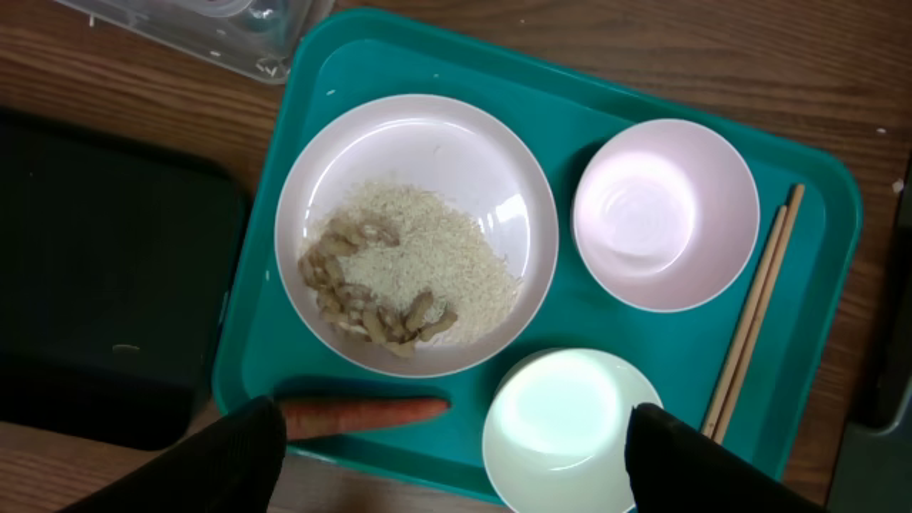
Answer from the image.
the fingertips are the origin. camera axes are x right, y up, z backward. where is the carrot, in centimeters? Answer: -9.0, -7.1, -20.7
